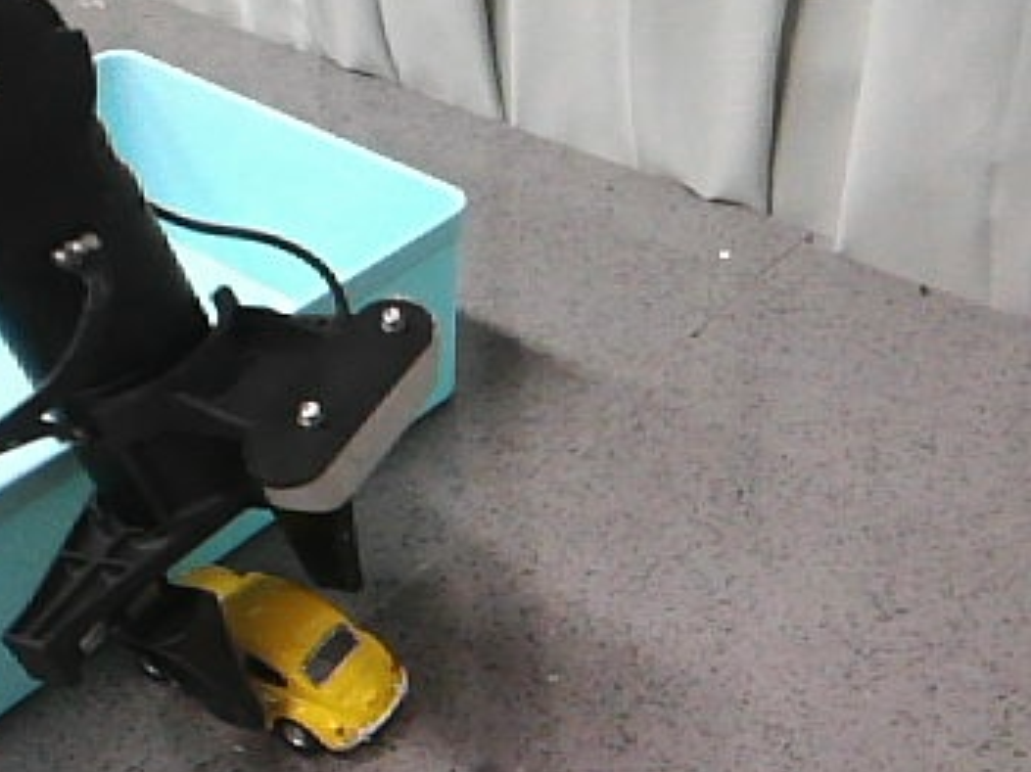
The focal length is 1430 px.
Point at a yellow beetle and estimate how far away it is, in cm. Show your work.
Position in the image: (327, 679)
Edge pixels: (257, 573), (362, 740)
Span in the image = sqrt((362 - 257)**2 + (740 - 573)**2) = 197 px
Actual span ~ 7.3 cm
Depth = focal length * actual span / span in the image = 1430 * 7.3 / 197 = 53.0 cm
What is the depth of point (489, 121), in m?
0.858
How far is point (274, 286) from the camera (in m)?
0.718
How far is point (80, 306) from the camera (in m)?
0.395
